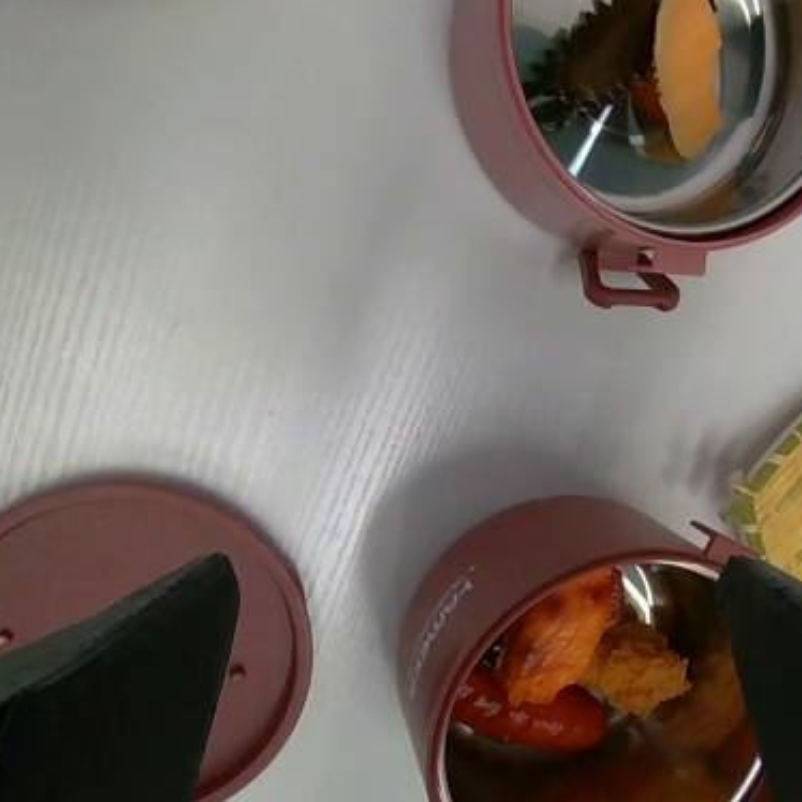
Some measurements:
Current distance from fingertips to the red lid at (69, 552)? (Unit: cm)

22.8cm in a straight line.

